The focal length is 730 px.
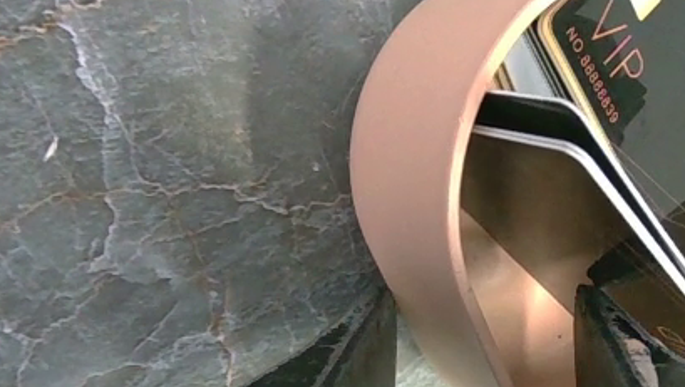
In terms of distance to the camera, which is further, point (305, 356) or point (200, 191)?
point (200, 191)

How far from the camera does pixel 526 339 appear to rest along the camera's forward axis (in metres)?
0.155

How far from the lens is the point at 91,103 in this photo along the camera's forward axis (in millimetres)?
124

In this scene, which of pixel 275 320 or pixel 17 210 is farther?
pixel 275 320

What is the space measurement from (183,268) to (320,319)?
0.097 ft

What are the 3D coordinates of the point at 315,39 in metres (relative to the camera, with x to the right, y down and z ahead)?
(-0.004, -0.028, 0.137)

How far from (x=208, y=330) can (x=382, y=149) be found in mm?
47

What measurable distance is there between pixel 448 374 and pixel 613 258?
0.043m

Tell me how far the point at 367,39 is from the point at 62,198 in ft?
0.195

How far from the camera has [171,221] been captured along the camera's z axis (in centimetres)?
13.3

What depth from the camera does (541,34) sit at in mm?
142

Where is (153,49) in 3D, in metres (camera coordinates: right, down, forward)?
(-0.030, -0.023, 0.126)

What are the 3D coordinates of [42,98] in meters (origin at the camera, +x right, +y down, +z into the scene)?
(-0.044, -0.014, 0.121)

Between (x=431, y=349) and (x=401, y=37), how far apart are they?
59 millimetres

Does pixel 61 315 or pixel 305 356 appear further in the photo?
pixel 61 315

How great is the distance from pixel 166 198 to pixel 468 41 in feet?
0.190

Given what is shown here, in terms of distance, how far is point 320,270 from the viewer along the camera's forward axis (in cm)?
14.7

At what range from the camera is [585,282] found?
137 millimetres

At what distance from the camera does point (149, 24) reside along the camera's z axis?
0.126m

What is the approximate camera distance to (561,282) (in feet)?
0.463

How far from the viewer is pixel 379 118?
12.8 cm
